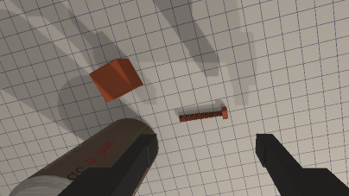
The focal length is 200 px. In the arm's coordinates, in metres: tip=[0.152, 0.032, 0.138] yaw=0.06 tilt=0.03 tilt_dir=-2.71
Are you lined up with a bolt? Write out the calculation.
Bolt: pixel (205, 115)
Going straight down, the gripper lands at: (208, 118)
Offset right in the picture ≈ -0.003 m
Offset up in the picture ≈ 0.007 m
Picture right, in the arm's axes = (cos(yaw), sin(yaw)) = (cos(0.06), sin(0.06)) = (0.998, 0.060)
Picture up, in the arm's axes = (-sin(yaw), cos(yaw)) = (-0.060, 0.998)
Move = offset right · picture right + offset up · picture up = -0.003 · (0.998, 0.060) + 0.007 · (-0.060, 0.998) = (-0.003, 0.007) m
New position = tip + move = (0.152, 0.032) + (-0.003, 0.007) = (0.149, 0.039) m
Distance to move = √((-0.003)² + 0.007²) = 0.008 m
Lined up (within 0.02 m)? 0.008 < 0.02, so yes
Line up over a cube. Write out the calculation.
Cube: pixel (116, 78)
Going straight down, the gripper lands at: (208, 118)
Offset right in the picture ≈ -0.086 m
Offset up in the picture ≈ 0.048 m
Picture right, in the arm's axes = (cos(yaw), sin(yaw)) = (cos(0.06), sin(0.06)) = (0.998, 0.060)
Picture up, in the arm's axes = (-sin(yaw), cos(yaw)) = (-0.060, 0.998)
Move = offset right · picture right + offset up · picture up = -0.086 · (0.998, 0.060) + 0.048 · (-0.060, 0.998) = (-0.089, 0.043) m
New position = tip + move = (0.152, 0.032) + (-0.089, 0.043) = (0.063, 0.075) m
Distance to move = √((-0.089)² + 0.043²) = 0.099 m
Lined up already (within 0.02 m)? 0.099 ≥ 0.02, so no
